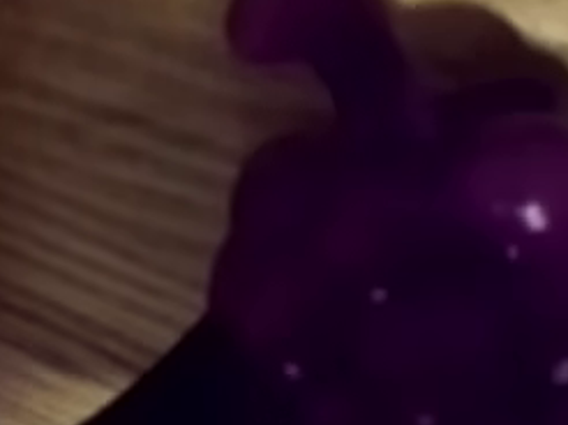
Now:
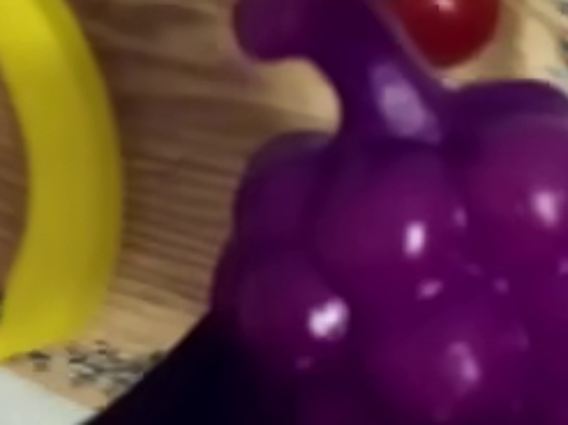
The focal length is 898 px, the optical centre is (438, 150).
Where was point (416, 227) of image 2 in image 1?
moved
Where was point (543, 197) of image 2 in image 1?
moved
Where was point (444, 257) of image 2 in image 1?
moved
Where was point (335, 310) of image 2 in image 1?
moved
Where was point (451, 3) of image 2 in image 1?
out of view
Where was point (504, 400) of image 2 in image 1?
moved
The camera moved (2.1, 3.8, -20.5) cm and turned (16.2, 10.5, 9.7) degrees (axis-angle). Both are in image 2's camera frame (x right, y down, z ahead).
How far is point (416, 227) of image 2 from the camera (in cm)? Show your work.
In image 1: it moved, so can't triangulate
Depth ≈ 10.3 cm
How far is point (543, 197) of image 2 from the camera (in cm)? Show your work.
In image 1: it moved, so can't triangulate
Depth ≈ 10.4 cm
